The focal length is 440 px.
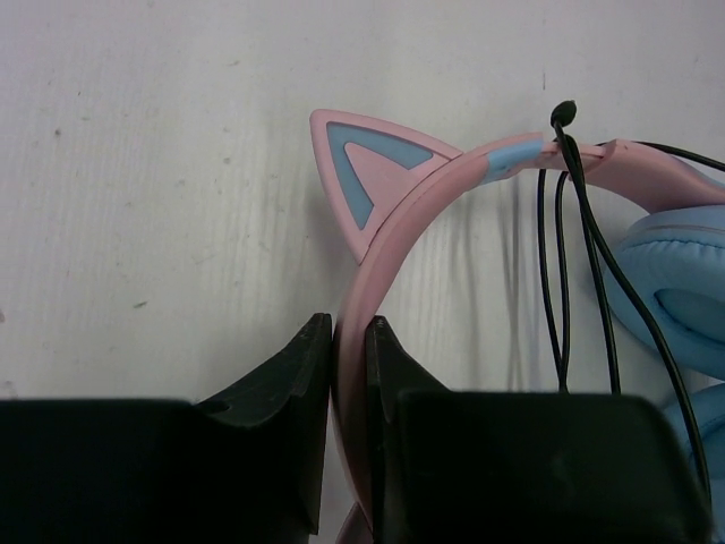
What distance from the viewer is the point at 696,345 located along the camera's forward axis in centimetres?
18.1

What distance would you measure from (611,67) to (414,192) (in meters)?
0.157

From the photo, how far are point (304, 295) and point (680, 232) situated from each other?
0.144m

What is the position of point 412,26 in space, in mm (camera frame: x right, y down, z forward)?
(22, -115, 201)

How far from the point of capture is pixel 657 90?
228 mm

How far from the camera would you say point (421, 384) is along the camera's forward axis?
88 mm

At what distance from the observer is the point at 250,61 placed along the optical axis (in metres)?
0.183

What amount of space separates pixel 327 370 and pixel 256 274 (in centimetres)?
6.2

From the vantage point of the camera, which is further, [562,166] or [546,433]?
[562,166]

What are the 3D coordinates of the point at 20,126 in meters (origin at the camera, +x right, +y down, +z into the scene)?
(-0.128, -0.056, 0.162)

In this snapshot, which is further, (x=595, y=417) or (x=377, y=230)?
(x=377, y=230)

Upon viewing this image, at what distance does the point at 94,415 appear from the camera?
0.034 meters

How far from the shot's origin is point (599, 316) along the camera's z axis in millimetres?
204

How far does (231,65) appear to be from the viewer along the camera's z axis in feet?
0.595

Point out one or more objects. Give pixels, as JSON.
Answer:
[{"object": "pink band", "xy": [410, 205]}]

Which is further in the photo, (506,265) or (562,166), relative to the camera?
(506,265)

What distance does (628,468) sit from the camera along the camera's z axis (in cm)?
3.1

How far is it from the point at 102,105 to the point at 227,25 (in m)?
0.060
